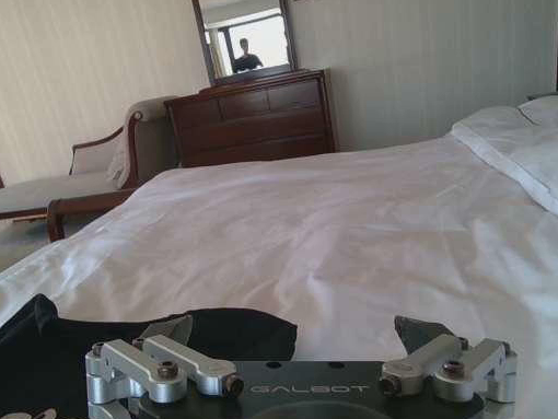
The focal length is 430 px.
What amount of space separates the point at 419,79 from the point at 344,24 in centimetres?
68.8

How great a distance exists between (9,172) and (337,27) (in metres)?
3.369

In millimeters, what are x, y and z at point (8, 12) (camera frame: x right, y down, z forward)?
(-2298, -1671, 3643)

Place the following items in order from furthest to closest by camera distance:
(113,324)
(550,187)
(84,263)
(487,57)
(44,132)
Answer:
(44,132)
(487,57)
(84,263)
(550,187)
(113,324)

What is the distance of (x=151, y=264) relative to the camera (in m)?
0.801

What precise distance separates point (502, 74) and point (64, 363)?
11.110 ft

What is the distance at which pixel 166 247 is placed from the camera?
2.856ft

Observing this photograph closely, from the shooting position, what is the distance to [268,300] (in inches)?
23.72

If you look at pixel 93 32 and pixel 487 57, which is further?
pixel 93 32

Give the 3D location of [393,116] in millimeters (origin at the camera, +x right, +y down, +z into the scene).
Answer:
(877, -712, 3330)

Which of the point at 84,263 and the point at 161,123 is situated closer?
the point at 84,263

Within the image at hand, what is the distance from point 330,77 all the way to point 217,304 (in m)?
2.986

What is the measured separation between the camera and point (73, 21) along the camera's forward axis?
3.563m

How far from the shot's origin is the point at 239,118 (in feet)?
10.025

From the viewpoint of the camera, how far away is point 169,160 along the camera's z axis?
11.347 feet

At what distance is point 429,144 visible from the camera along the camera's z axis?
1.400 meters

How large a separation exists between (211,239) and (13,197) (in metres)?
3.263

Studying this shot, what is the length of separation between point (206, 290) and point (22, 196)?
3386 mm

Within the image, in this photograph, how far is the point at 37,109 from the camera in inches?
152.91

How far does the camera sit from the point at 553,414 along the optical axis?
346mm

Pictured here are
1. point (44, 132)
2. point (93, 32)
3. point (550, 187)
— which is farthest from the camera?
point (44, 132)

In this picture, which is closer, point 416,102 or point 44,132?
point 416,102

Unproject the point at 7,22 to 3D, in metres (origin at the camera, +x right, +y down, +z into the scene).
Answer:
(-2.328, -1.602, 3.672)
